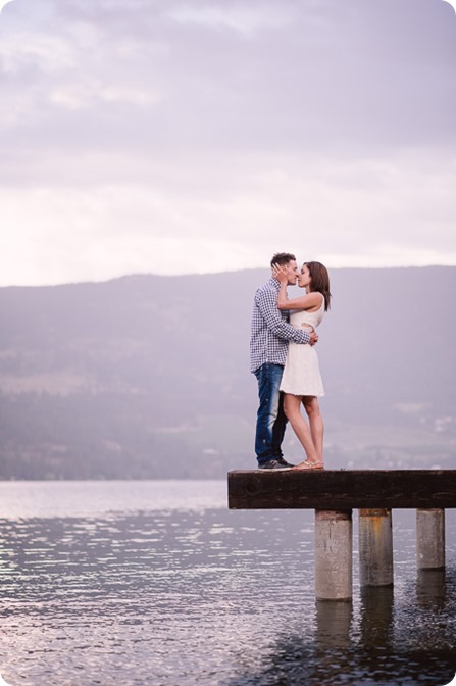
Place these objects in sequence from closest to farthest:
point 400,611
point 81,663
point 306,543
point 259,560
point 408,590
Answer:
point 81,663 → point 400,611 → point 408,590 → point 259,560 → point 306,543

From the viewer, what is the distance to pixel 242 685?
17.5 meters

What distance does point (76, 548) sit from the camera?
58.7 metres

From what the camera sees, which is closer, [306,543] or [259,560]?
[259,560]

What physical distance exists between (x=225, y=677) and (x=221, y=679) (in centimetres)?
20

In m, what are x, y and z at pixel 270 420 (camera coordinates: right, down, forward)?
(0.74, 1.33, 22.02)

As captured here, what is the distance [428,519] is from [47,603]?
11.4 metres

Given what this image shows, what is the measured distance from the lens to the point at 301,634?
2275cm

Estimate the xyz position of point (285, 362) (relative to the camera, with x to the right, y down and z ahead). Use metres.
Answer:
(0.99, 0.35, 22.03)

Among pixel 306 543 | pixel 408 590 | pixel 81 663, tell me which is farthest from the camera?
pixel 306 543

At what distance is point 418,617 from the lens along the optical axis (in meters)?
25.7

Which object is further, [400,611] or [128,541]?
[128,541]

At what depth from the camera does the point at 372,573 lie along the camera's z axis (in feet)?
102

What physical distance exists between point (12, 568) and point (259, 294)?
26009 mm

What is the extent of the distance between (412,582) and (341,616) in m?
10.5

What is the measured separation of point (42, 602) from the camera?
100ft

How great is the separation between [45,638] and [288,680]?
21.9 feet

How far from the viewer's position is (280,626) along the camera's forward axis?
24.3m

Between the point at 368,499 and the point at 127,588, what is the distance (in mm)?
14535

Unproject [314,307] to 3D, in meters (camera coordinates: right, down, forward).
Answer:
(1.51, -0.61, 22.12)

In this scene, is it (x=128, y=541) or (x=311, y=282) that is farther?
(x=128, y=541)

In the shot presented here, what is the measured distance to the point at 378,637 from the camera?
73.7 ft

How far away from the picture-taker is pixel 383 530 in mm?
29438
